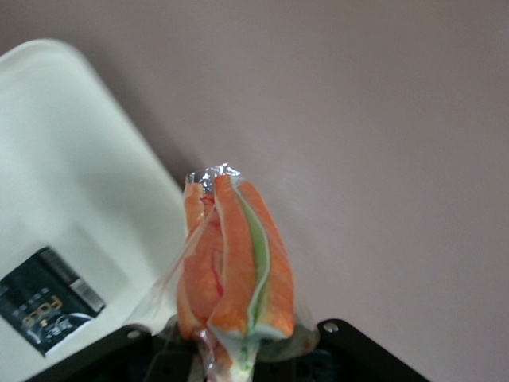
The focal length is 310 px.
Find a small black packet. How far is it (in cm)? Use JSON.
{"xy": [46, 302], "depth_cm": 24.5}
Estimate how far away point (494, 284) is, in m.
0.347
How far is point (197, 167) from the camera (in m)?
0.287
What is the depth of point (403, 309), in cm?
33.1
